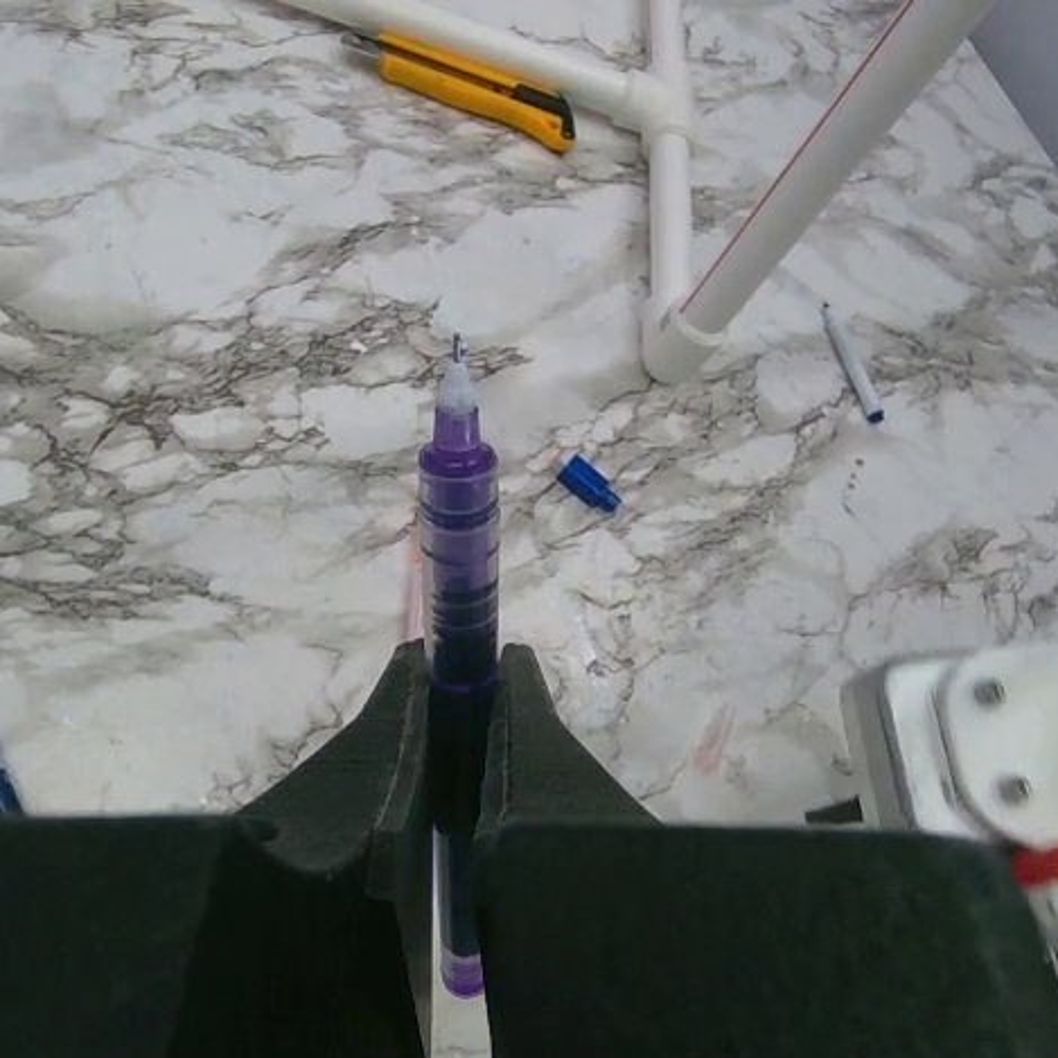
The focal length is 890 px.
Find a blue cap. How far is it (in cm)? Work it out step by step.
Pixel: (578, 474)
Opposite edges: (566, 464), (613, 510)
Span in the image = √((613 - 566)² + (510 - 464)²) = 66 px
Actual span ≈ 3.3 cm
Distance = focal length × actual span / span in the image = 890 × 3.3 / 66 = 44.5 cm
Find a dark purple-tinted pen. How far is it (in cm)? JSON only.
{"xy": [456, 461], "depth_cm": 10.0}
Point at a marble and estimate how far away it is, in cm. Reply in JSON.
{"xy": [136, 269], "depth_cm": 41.9}
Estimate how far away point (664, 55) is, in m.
0.576
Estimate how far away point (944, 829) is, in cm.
17.5
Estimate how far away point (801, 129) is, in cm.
63.8
